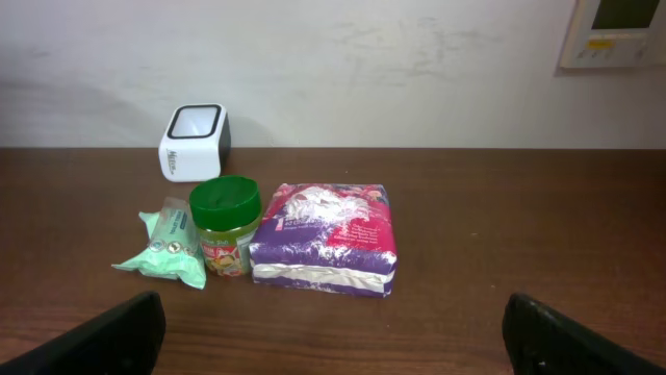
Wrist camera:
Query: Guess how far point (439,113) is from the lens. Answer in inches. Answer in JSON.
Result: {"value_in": 23.4}
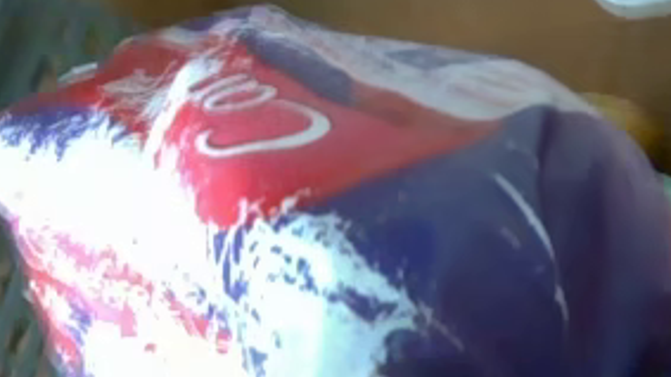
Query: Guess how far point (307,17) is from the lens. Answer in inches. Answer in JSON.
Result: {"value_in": 31.8}
